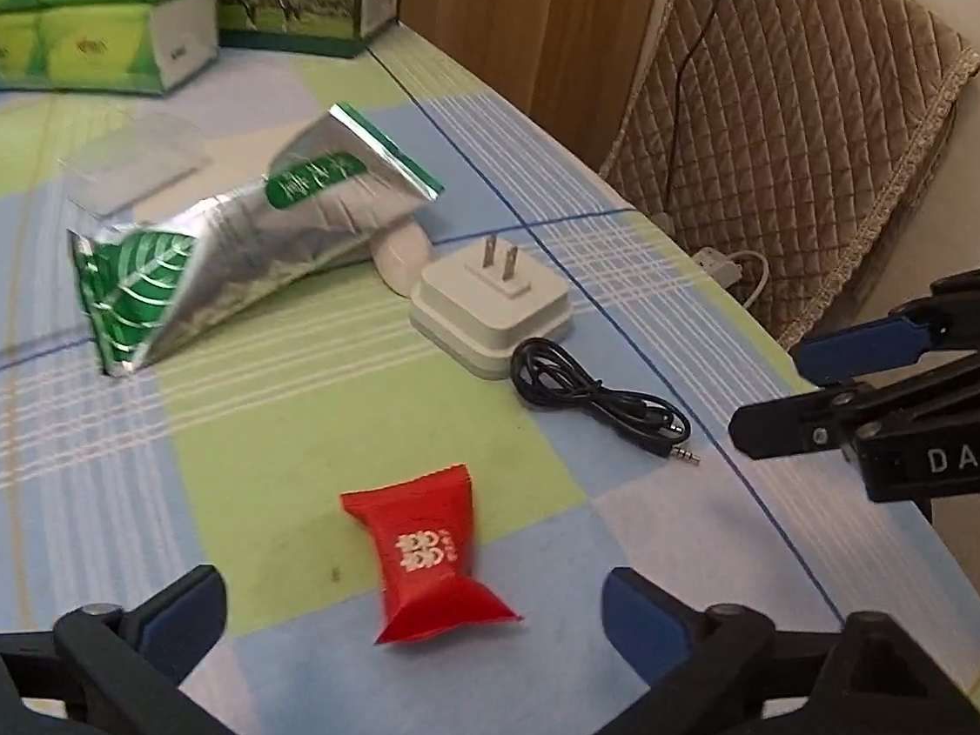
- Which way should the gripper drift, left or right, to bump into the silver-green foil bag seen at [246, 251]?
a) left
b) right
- a
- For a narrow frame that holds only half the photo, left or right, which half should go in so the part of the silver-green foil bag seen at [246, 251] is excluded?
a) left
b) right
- b
